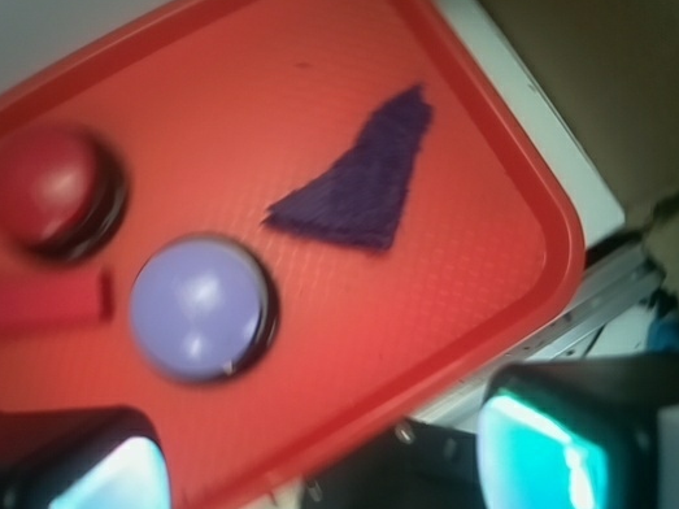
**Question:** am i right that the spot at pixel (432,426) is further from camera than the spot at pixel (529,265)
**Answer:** No

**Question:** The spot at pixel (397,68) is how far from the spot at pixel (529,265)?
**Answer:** 15.6 centimetres

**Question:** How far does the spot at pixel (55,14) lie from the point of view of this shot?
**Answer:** 28.3 centimetres

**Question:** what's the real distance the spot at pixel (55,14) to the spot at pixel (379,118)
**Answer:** 23.9 centimetres

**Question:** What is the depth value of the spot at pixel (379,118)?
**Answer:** 28.0 centimetres

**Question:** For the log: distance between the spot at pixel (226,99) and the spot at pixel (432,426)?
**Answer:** 23.9 centimetres

